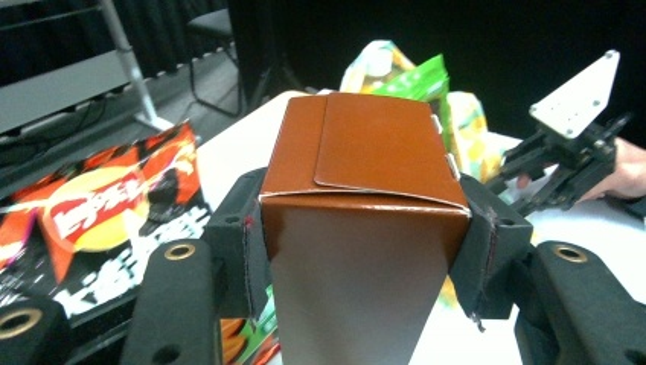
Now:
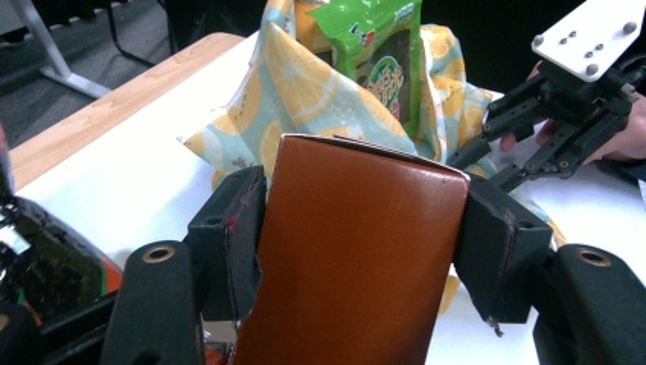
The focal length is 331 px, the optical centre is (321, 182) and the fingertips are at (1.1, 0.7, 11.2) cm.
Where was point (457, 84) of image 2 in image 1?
[480, 136]
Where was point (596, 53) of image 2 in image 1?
[573, 120]
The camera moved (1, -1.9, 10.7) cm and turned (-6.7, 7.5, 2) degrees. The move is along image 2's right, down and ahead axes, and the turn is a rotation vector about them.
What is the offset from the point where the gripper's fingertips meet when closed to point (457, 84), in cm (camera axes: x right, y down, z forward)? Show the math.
In image 1: (480, 136)
Lens distortion: small
Corrected for the turn = (480, 136) rotated by (6.7, -7.5, -2) degrees = (430, 94)
Disparity in x = 430 − 457 = -27 px
Pixels from centre = 430 − 321 = 109 px
Depth = (focal length × move right − pixels from centre × move ahead) ÷ disparity = (331 × 1 − 109 × 10.7) ÷ (-27) = (331 − 1166.3) ÷ (-27) = -835.3 ÷ (-27) = 30.9 cm
Right of the camera ≈ 12.8 cm
Down from the camera ≈ -9.2 cm
Offset = (right, down, depth) − fingertips = (12.8, -9.2, 30.9) − (1.1, 0.7, 11.2) = (11.7, -9.9, 19.7) cm
Would the fingertips close on that exact spot? no
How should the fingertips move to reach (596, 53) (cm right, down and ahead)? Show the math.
In image 1: (573, 120)
Lens distortion: small
Corrected for the turn = (573, 120) rotated by (6.7, -7.5, -2) degrees = (514, 78)
Disparity in x = 514 − 596 = -82 px
Pixels from centre = 514 − 321 = 193 px
Depth = (focal length × move right − pixels from centre × move ahead) ÷ disparity = (331 × 1 − 193 × 10.7) ÷ (-82) = (331 − 2065.1) ÷ (-82) = -1734.1 ÷ (-82) = 21.1 cm
Right of the camera ≈ 17.7 cm
Down from the camera ≈ -8.3 cm
Offset = (right, down, depth) − fingertips = (17.7, -8.3, 21.1) − (1.1, 0.7, 11.2) = (16.6, -9.0, 9.9) cm
Would the fingertips close on that exact spot? no
